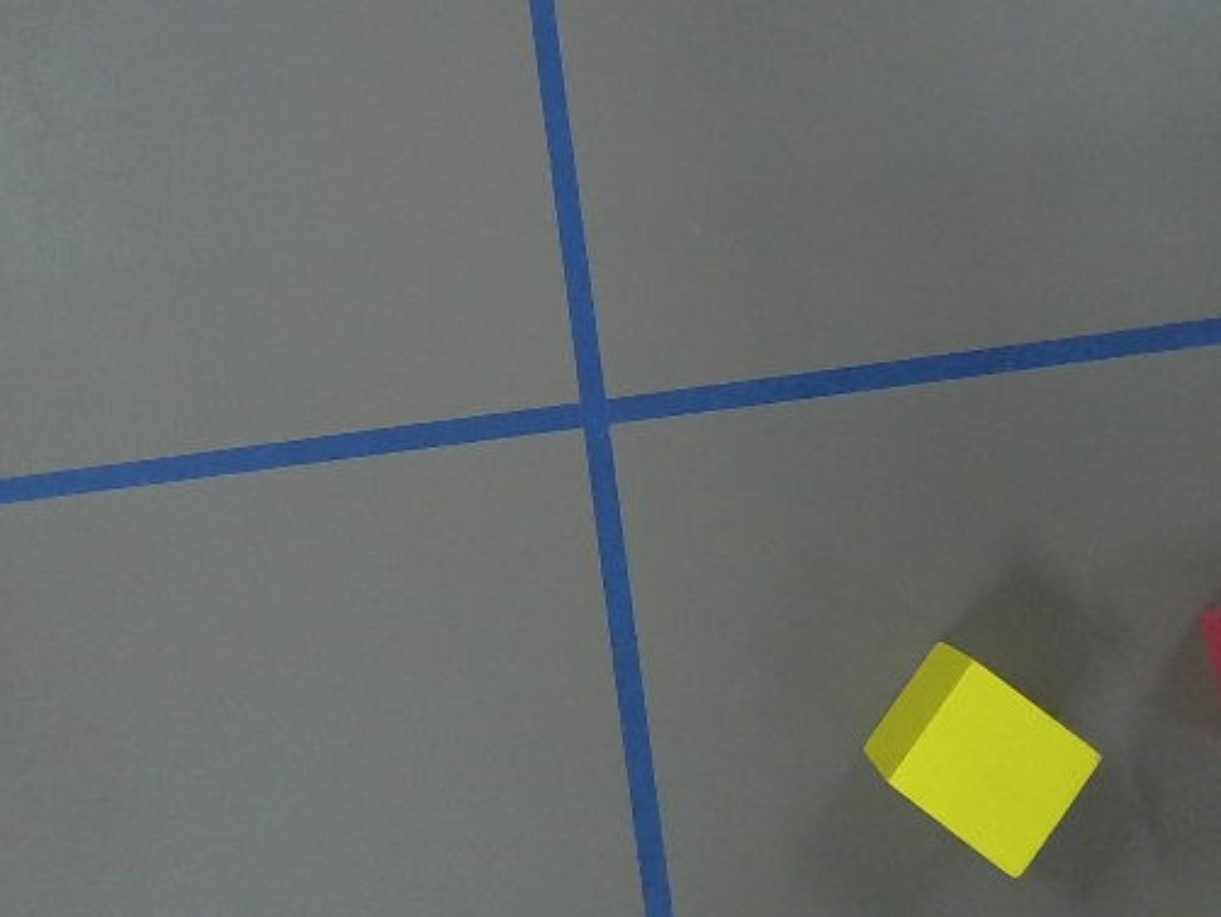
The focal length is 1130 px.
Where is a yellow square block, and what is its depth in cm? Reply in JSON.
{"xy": [964, 747], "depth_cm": 36.9}
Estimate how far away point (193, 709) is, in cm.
43.8
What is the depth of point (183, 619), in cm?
44.3
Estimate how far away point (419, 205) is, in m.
0.456
